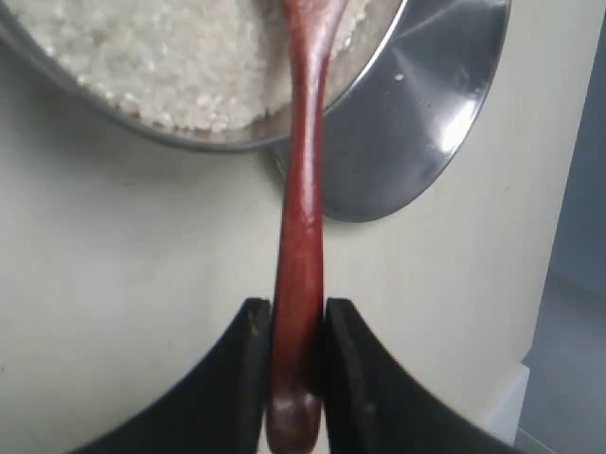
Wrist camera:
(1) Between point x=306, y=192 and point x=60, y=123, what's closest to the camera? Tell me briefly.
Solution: Point x=306, y=192 is closest.
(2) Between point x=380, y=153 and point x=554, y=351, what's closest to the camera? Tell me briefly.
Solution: Point x=380, y=153 is closest.
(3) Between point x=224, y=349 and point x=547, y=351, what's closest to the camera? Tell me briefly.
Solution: Point x=224, y=349 is closest.
